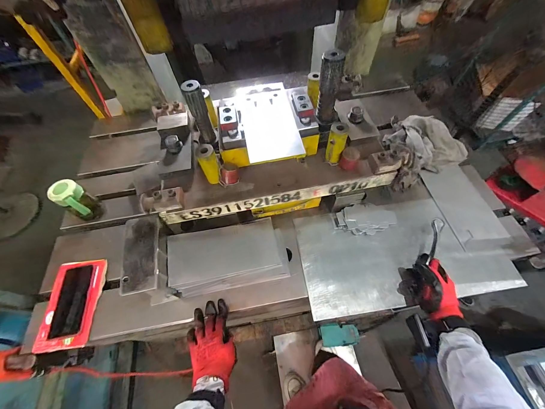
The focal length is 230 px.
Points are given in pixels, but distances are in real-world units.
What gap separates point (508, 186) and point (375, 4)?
107.2cm

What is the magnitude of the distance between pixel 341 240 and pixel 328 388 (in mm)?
405

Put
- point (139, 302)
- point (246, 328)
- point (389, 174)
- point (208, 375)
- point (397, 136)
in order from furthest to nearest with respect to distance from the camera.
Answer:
point (246, 328), point (397, 136), point (139, 302), point (389, 174), point (208, 375)

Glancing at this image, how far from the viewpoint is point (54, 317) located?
0.55m

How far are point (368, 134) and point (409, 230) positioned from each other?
0.909ft

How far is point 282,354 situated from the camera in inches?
47.15

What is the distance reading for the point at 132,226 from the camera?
51.5 cm

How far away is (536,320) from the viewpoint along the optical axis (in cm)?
150.3

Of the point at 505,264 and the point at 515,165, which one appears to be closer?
the point at 505,264

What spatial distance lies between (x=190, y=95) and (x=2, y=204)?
244.7 cm

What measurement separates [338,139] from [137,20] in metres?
0.40

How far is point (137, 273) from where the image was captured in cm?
47.0

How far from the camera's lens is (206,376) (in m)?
0.42

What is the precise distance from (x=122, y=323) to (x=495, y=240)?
3.231 ft

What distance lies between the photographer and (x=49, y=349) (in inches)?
20.56

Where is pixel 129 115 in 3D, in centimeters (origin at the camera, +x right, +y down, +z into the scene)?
(-58.6, -36.4, 95.5)

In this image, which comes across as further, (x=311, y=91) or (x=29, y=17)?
(x=29, y=17)

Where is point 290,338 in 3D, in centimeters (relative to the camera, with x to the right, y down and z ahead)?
(9.2, 70.1, 121.6)

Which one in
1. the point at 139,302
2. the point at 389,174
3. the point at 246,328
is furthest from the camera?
the point at 246,328

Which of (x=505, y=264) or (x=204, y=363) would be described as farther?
(x=505, y=264)

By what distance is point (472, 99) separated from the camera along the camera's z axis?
6.509ft

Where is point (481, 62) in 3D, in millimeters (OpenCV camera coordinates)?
(1672, -1141, 1866)

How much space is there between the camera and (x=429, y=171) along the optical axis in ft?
2.31
